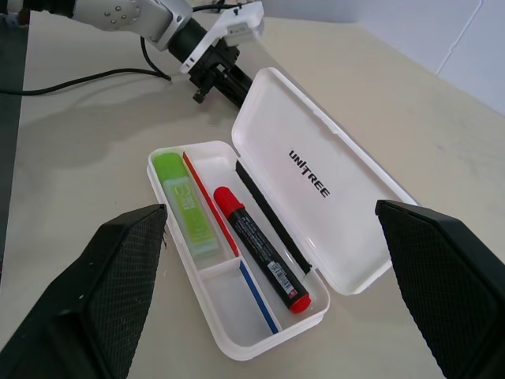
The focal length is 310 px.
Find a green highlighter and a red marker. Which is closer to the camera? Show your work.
Green highlighter: at (199, 234), depth: about 25.8 cm
Red marker: at (292, 291), depth: about 23.2 cm
Comparison: 23.2 < 25.8
Closer to the camera: red marker
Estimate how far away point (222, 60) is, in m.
0.361
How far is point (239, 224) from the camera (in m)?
0.266
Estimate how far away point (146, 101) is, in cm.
40.0
